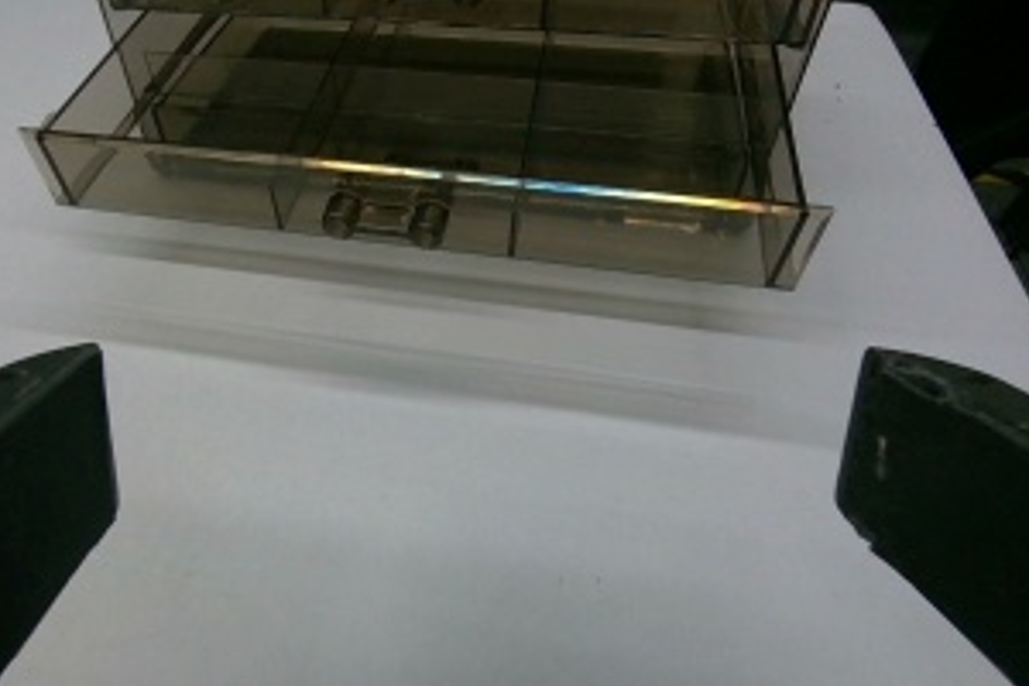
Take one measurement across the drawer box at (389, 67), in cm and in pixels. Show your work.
Real span ~ 22.3 cm
Endpoints: (111, 47), (788, 98)
Span in pixels = sqrt((788 - 111)**2 + (98 - 47)**2) = 679 px
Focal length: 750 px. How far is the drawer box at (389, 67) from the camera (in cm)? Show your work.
Distance = focal length * real span / span in pixels = 750 * 22.3 / 679 = 24.6 cm
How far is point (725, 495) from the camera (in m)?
0.201
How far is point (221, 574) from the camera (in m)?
0.190
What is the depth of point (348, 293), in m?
0.260
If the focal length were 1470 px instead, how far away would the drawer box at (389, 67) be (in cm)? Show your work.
Distance = focal length * real span / span in pixels = 1470 * 22.3 / 679 = 48.3 cm
